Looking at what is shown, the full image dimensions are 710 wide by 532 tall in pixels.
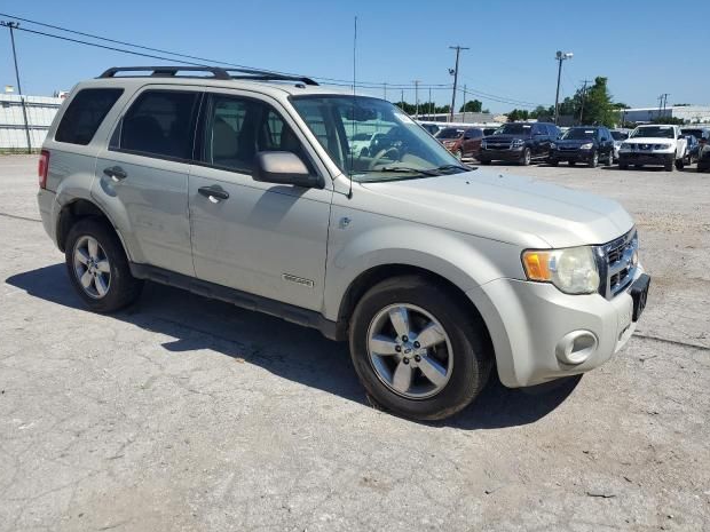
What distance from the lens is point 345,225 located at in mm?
3551

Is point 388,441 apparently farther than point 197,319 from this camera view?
No

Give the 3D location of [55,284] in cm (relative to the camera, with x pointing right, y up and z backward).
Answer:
(-300, -18, -610)

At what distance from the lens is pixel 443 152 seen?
473 centimetres

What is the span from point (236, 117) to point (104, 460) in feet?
7.69

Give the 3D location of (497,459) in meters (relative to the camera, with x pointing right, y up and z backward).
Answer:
(0.73, -1.00, -3.14)

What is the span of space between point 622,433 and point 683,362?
129 cm

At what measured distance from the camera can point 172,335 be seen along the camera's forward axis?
4715 millimetres

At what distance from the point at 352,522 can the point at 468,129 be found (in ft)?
88.9

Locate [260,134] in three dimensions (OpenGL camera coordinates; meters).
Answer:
(-0.63, 0.88, -4.08)

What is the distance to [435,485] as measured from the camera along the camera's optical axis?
2.91 metres

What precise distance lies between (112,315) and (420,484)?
130 inches

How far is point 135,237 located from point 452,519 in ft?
10.5

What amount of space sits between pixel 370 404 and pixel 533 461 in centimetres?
100

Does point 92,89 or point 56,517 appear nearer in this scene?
point 56,517

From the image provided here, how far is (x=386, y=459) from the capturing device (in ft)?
10.2

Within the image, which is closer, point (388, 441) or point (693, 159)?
point (388, 441)

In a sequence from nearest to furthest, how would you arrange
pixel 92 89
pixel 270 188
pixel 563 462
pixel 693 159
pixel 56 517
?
pixel 56 517 → pixel 563 462 → pixel 270 188 → pixel 92 89 → pixel 693 159

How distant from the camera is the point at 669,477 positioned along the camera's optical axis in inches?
118

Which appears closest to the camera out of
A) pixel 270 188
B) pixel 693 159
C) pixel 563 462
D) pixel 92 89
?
pixel 563 462

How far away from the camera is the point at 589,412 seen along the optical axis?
365 centimetres

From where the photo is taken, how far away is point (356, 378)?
13.3 feet

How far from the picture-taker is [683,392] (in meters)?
3.88
